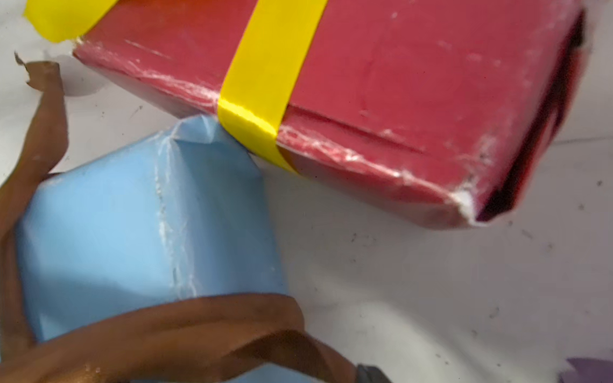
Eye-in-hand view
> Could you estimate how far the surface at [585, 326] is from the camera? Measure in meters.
That's 0.143 meters.
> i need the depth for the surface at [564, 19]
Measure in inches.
It's 3.3 inches away.
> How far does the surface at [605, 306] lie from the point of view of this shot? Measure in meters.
I'd estimate 0.143 meters.
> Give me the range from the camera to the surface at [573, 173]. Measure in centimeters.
I'd estimate 14.9 centimeters.
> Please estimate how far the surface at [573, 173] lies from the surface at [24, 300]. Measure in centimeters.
Approximately 19.1 centimeters.
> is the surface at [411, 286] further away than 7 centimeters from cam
yes
